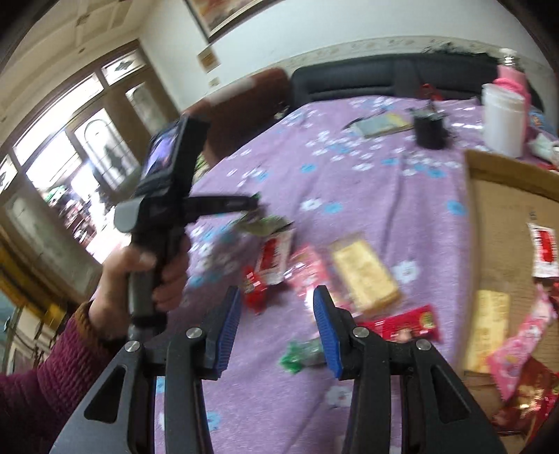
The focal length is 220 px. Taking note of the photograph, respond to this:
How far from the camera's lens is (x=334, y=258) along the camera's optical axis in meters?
0.19

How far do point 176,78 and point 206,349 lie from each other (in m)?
3.45

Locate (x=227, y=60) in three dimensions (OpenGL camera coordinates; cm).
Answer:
(-54.1, 186.6, -168.9)

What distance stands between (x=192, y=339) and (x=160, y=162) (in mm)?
160

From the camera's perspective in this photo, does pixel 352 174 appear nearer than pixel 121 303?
No

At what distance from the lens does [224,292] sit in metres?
0.23

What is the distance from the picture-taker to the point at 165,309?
0.18 metres

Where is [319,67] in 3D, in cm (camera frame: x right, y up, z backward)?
(30.7, 122.4, -119.7)

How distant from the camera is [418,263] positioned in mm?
159

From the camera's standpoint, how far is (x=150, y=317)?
0.16 metres

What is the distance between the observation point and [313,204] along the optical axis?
0.877ft

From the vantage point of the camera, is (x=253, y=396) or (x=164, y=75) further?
(x=164, y=75)

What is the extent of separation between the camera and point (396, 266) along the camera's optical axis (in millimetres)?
168

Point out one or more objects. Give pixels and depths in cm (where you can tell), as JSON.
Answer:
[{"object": "green sweet", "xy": [303, 355], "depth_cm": 13.9}, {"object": "red packet", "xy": [409, 324], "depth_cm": 11.9}, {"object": "cardboard box", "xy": [496, 195]}, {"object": "yellow packet", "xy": [363, 276], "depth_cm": 16.7}]

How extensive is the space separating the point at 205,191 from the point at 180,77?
3023 millimetres

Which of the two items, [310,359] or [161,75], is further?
[161,75]

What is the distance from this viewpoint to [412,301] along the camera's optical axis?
0.461 ft

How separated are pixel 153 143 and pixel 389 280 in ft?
0.89
